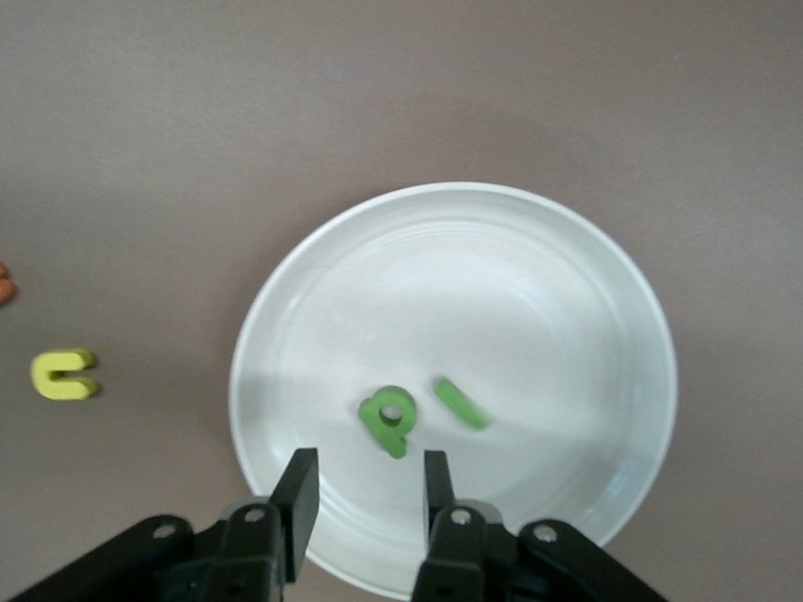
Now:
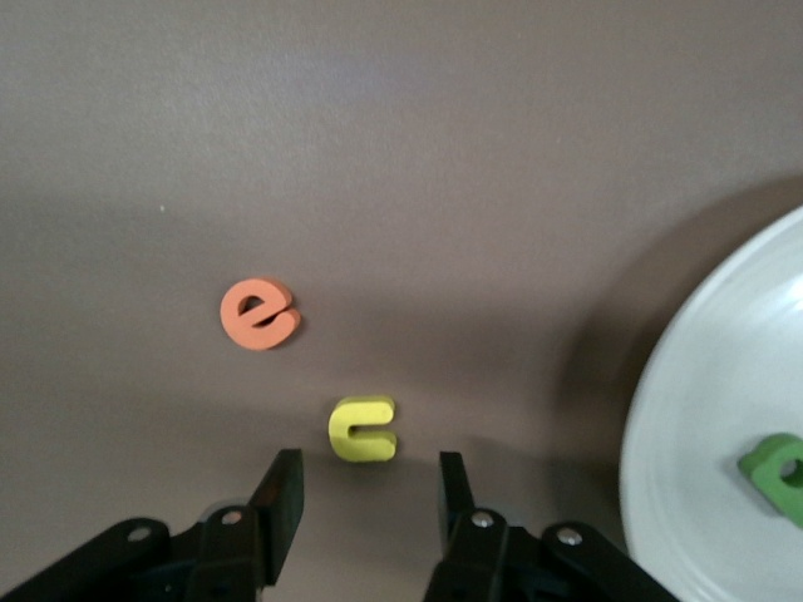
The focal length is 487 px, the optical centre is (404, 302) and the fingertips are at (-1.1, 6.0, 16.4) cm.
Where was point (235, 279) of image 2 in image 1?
out of view
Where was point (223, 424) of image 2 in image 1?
out of view
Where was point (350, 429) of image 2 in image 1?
[52, 374]
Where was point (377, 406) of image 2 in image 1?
[69, 356]
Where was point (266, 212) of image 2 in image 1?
out of view
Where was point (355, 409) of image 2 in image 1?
[53, 358]
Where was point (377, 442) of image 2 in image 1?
[72, 384]
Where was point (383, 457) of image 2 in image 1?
[78, 396]
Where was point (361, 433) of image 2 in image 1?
[65, 378]
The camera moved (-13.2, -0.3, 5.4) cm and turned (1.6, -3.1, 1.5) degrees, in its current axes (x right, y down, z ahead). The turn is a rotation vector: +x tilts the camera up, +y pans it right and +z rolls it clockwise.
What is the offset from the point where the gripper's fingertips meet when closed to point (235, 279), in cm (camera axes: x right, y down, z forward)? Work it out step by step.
Same point in image 1: out of view, so can't triangulate
Depth by eye ≈ 17.9 cm
Right of the camera = (x − centre x) × depth ÷ focal length = (235 − 404) × 17.9 ÷ 487 = -6.2 cm
Down from the camera = (y − centre y) × depth ÷ focal length = (279 − 302) × 17.9 ÷ 487 = -0.8 cm
From the fingertips = (right, down, depth) − fingertips = (-6.2, -0.8, 17.9) − (-1.1, 6.0, 16.4) = (-5.1, -6.8, 1.5) cm
Between the fingers? no
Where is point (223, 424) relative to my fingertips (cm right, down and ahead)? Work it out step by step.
Same point in image 1: out of view, so can't triangulate
Depth by eye ≈ 18.7 cm
Right of the camera = (x − centre x) × depth ÷ focal length = (223 − 404) × 18.7 ÷ 487 = -7.0 cm
Down from the camera = (y − centre y) × depth ÷ focal length = (424 − 302) × 18.7 ÷ 487 = 4.7 cm
From the fingertips = (right, down, depth) − fingertips = (-7.0, 4.7, 18.7) − (-1.1, 6.0, 16.4) = (-5.9, -1.3, 2.3) cm
Between the fingers? no
